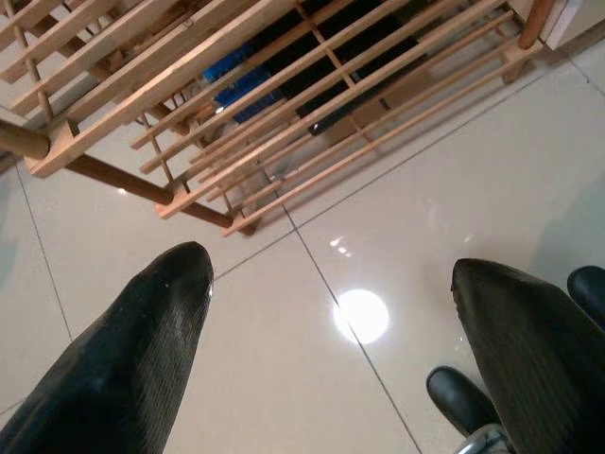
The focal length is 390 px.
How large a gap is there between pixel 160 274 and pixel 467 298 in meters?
0.07

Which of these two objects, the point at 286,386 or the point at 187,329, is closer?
the point at 187,329

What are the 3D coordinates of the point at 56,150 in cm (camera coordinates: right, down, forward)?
(-21.7, -6.6, 32.7)

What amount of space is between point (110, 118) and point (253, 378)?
591mm

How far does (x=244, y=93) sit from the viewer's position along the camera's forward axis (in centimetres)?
58.0

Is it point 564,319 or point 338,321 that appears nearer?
point 564,319

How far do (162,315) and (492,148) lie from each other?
745 mm

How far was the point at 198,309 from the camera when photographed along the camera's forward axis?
9.1 centimetres

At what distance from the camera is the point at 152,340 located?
0.06m

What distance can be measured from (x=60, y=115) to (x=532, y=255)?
0.70 metres

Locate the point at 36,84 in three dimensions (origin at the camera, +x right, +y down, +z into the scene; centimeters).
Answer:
(-24.0, -12.6, 33.5)

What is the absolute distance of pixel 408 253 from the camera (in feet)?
2.33

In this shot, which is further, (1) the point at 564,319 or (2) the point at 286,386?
(2) the point at 286,386

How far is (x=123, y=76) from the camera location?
31.1cm

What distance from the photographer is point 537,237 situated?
65.4 centimetres

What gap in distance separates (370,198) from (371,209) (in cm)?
2.3

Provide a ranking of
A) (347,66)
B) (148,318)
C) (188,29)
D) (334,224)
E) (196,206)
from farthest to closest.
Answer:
1. (334,224)
2. (196,206)
3. (347,66)
4. (188,29)
5. (148,318)

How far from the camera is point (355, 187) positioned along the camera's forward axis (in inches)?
29.82

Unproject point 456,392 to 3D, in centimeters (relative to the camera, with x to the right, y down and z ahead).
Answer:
(23.4, 26.0, 59.5)

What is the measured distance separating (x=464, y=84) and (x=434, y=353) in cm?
50.0

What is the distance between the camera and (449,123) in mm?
722

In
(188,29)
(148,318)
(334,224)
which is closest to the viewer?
(148,318)

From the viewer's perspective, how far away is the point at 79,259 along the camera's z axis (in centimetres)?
91.6
